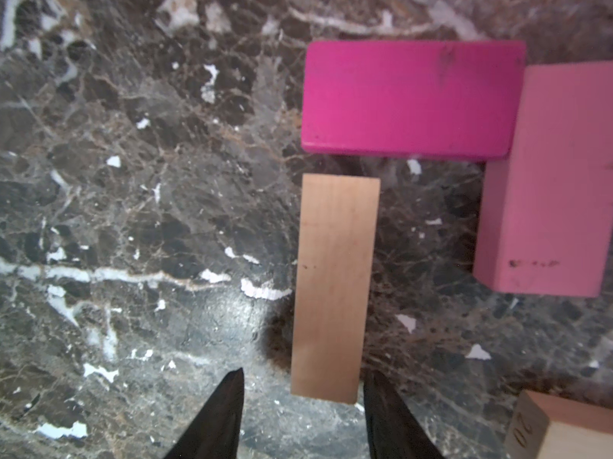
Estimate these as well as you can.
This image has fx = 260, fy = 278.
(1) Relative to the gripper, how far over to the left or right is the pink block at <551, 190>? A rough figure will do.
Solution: 71 millimeters right
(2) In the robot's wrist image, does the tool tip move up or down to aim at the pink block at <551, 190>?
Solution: up
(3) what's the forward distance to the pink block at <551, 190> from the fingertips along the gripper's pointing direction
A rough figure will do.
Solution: about 9 millimeters
